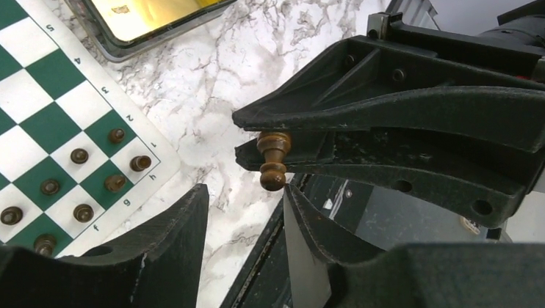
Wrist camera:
The spot at (512, 135) and the spot at (335, 136) differ in depth, and the closer of them is the spot at (512, 135).
From where the picture was taken, the spot at (159, 217) is about 10.0 centimeters away.
In this image, the depth of the spot at (518, 108) is roughly 11.4 centimeters.
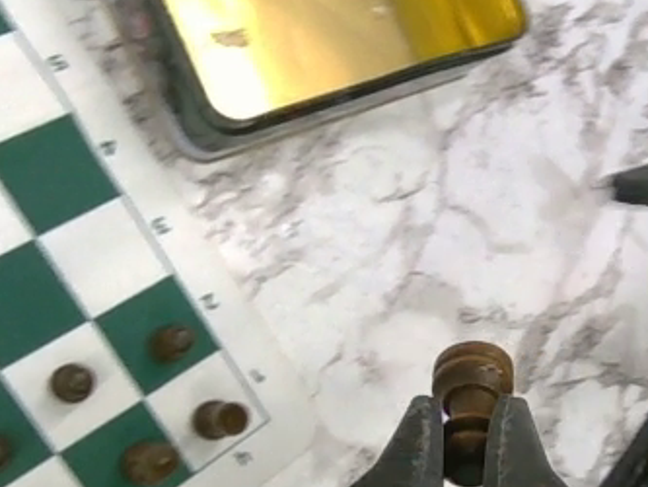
The spot at (109, 410) and the spot at (518, 406) differ in depth, and the closer of them is the spot at (518, 406).
From where the picture was taken, the spot at (458, 154) is about 44.2 centimeters away.
In this image, the depth of the spot at (590, 133) is roughly 48.1 centimeters.
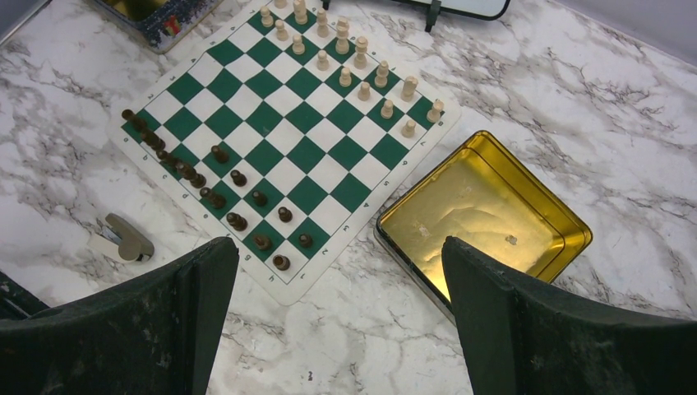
From where the picture was taken, the spot at (20, 118) is about 45.6 centimeters away.
In this image, the depth of the spot at (579, 169) is roughly 45.3 centimeters.
